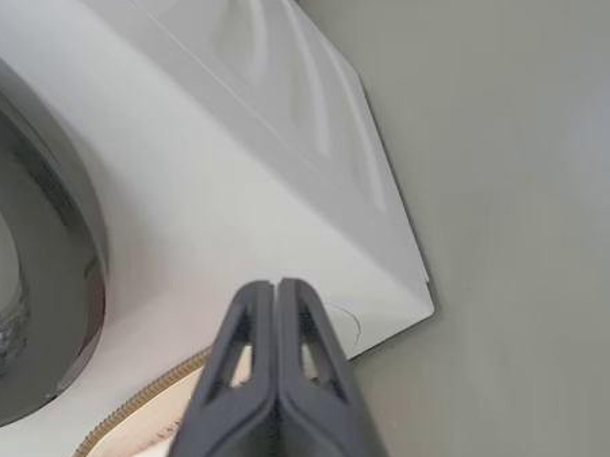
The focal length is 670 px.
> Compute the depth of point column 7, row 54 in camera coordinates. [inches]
Maybe 15 inches.
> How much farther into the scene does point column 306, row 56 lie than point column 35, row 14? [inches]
Point column 306, row 56 is 14 inches farther back.
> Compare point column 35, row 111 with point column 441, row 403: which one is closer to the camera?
Point column 35, row 111 is the nearer one.
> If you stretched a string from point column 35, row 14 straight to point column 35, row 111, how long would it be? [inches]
That's roughly 2 inches.
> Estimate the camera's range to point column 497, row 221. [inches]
The camera is 26 inches from point column 497, row 221.
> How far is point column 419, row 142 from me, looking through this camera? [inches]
The depth is 31 inches.
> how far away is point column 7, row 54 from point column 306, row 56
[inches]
approx 16 inches
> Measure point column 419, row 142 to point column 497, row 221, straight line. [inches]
Approximately 7 inches.
